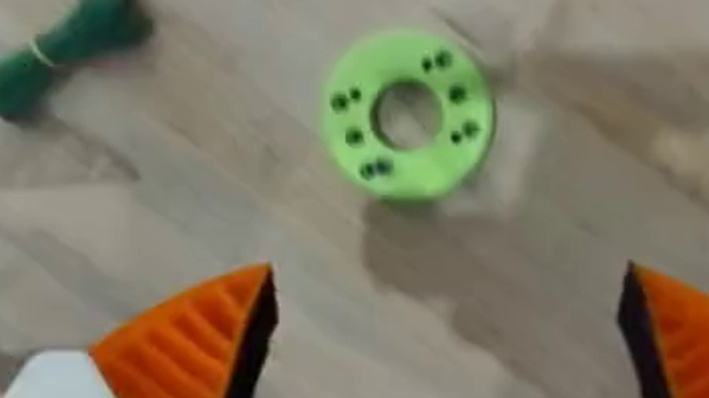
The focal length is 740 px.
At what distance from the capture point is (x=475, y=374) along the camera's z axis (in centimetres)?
41.1

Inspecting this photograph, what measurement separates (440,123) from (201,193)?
13.8cm

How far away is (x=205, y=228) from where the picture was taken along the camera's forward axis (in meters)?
0.42

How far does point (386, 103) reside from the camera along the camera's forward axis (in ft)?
1.28

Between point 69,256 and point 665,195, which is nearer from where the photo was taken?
point 665,195

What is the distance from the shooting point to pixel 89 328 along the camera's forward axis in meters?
0.44

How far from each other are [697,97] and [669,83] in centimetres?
1.7

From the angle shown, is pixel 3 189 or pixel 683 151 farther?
pixel 3 189

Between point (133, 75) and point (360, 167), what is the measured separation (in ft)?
0.44

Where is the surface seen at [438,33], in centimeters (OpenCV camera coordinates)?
(4.5, -8.7, 38.7)

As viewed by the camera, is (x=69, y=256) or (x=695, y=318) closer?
(x=695, y=318)

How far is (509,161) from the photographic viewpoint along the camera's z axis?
0.39 meters

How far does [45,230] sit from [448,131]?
0.24m

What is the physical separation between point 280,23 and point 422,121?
0.299 ft

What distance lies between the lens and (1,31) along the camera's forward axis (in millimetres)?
424

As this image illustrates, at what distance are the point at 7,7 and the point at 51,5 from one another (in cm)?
2.4

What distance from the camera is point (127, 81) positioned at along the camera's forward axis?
0.42m

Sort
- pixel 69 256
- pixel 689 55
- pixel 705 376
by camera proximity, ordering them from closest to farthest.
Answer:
pixel 705 376 < pixel 689 55 < pixel 69 256

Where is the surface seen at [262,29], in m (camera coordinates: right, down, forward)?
(-0.048, -0.089, 0.401)

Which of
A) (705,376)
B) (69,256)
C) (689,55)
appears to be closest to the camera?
(705,376)

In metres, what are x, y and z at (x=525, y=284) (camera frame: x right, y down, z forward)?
(0.095, 0.047, 0.399)

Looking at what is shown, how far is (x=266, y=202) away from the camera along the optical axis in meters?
0.41

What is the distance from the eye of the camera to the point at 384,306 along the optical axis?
1.356ft
